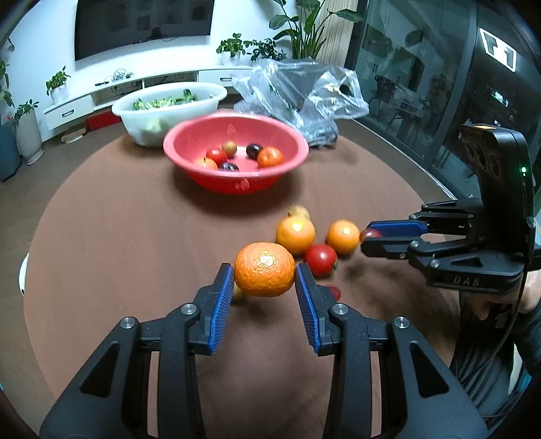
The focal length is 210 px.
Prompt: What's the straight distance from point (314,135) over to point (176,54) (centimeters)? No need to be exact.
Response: 201 cm.

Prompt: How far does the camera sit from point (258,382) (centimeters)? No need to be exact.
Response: 12 cm.

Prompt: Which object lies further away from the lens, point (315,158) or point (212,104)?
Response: Point (315,158).

